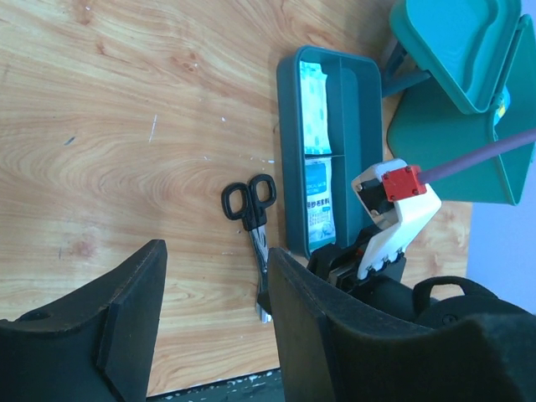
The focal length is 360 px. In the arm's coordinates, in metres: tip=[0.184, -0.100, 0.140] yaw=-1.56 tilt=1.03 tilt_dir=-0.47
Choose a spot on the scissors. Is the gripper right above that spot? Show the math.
Scissors: at (250, 213)
Spot straight below the gripper: (99, 227)
Gap right in the picture ≈ 0.141 m
Gap up in the picture ≈ 0.009 m
Picture right, in the arm's axes = (cos(yaw), sin(yaw)) = (cos(-1.56), sin(-1.56)) = (0.011, -1.000)
Picture up, in the arm's axes = (-sin(yaw), cos(yaw)) = (1.000, 0.011)
Move = gap right × picture right + gap up × picture up = 0.141 × (0.011, -1.000) + 0.009 × (1.000, 0.011) = (0.011, -0.141) m
Goal = tip + move = (0.184, -0.100) + (0.011, -0.141) = (0.195, -0.241) m
Distance to move = √(0.011² + (-0.141)²) = 0.141 m
Lined up (within 0.02 m)? 0.141 ≥ 0.02, so no
